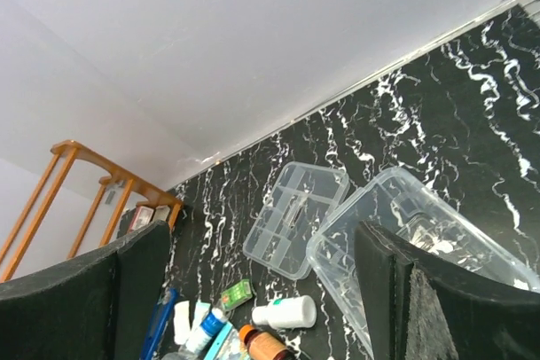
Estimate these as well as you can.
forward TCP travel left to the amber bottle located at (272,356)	4.8 centimetres.
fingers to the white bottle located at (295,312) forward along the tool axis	10.0 centimetres.
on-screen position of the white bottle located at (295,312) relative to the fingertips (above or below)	Below.
